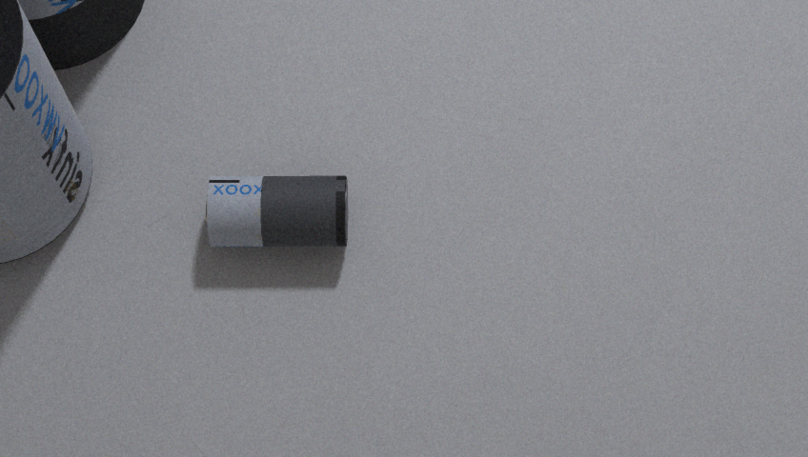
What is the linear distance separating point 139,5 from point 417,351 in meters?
0.179

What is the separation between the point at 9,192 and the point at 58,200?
33 mm

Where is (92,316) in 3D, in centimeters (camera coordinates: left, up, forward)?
(11.4, -3.2, 48.5)

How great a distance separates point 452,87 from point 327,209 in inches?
3.21

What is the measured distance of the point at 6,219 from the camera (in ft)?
1.493

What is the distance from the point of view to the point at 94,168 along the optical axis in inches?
19.89

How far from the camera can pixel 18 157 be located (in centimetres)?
42.9

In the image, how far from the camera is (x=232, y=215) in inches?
18.62

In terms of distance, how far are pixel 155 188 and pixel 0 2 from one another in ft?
0.379

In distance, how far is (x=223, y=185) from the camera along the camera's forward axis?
47.7 cm

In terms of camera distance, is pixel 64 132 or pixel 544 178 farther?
pixel 544 178

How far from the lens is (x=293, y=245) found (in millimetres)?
482

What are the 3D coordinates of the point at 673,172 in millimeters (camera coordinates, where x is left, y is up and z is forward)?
(-103, 21, 507)

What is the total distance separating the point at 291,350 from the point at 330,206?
5.5 cm

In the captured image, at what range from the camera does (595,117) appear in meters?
0.515

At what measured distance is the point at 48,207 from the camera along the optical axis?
469mm

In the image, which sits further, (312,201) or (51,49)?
(51,49)

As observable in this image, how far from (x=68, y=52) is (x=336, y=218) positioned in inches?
5.06

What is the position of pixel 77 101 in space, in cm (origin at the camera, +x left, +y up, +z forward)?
(12.7, 5.0, 51.5)

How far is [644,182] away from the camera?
19.90 inches
